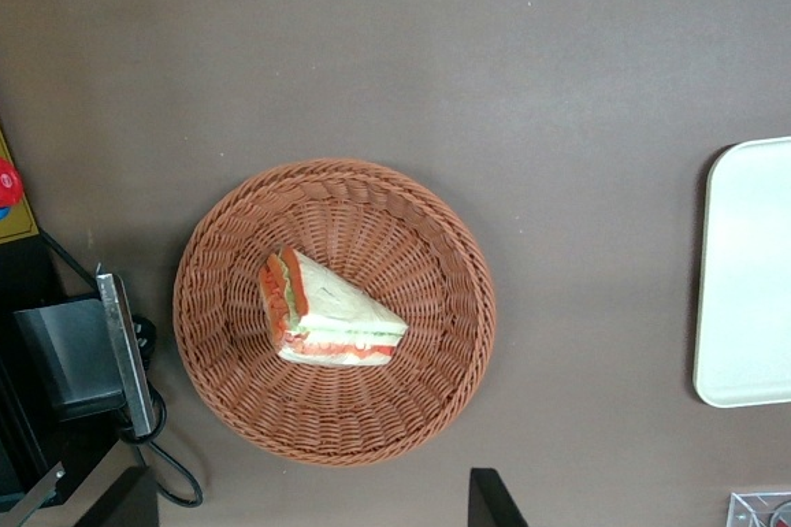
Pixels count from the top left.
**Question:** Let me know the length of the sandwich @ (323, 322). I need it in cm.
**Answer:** 13.8 cm.

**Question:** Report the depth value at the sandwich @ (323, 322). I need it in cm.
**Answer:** 42.3 cm.

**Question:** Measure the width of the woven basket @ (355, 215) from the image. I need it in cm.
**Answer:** 29.2 cm.

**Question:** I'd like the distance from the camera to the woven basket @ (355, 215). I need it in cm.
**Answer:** 49.9 cm.

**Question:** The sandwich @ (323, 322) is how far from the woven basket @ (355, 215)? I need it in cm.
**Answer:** 12.6 cm.

